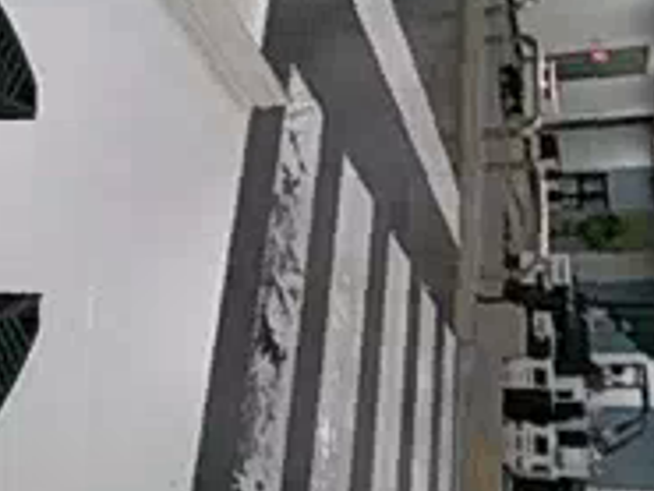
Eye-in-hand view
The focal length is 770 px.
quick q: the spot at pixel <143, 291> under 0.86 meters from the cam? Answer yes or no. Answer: Yes.
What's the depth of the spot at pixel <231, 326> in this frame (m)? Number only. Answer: 2.458
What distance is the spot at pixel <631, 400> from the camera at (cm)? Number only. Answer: 1396.7
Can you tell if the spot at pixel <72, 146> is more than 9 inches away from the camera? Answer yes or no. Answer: Yes.
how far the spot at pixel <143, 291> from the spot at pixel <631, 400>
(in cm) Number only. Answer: 1471.2
